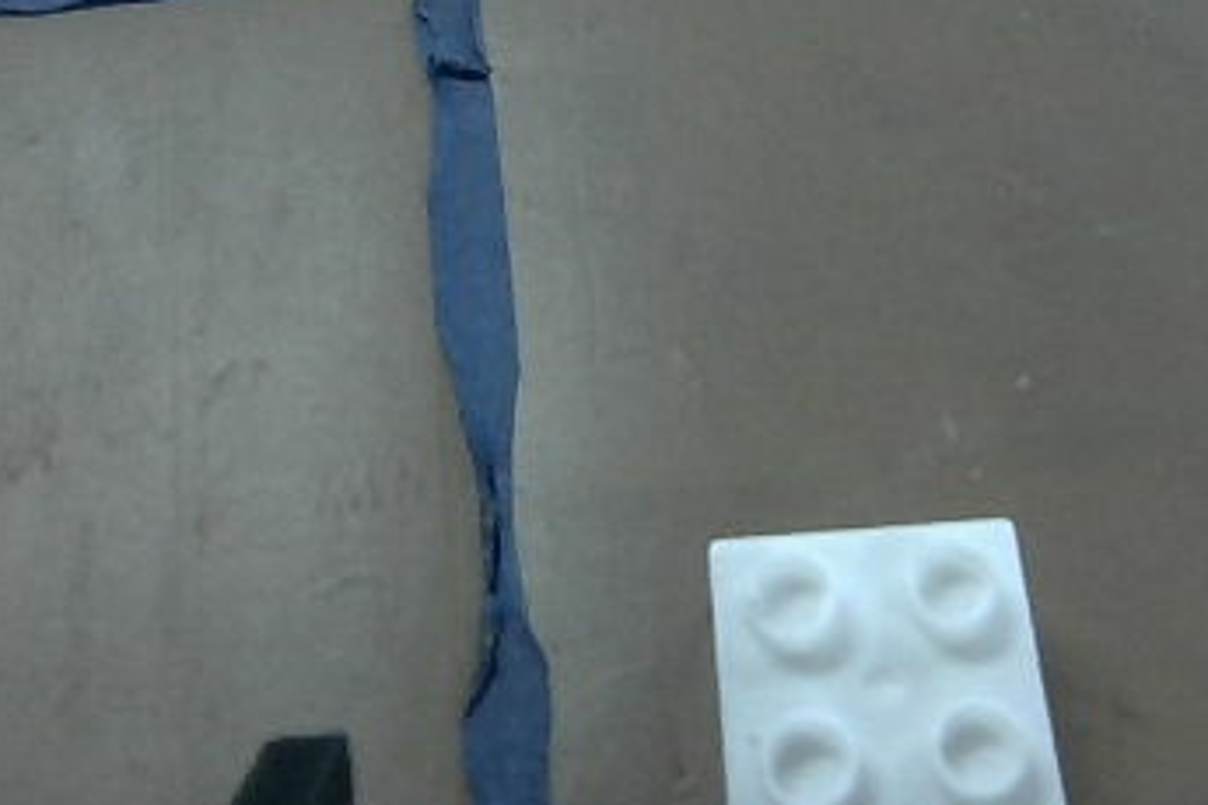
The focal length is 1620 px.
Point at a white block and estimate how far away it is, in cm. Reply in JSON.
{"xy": [891, 754], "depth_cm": 15.3}
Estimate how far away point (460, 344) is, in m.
0.201
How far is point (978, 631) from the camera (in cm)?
15.8
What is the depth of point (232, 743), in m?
0.176
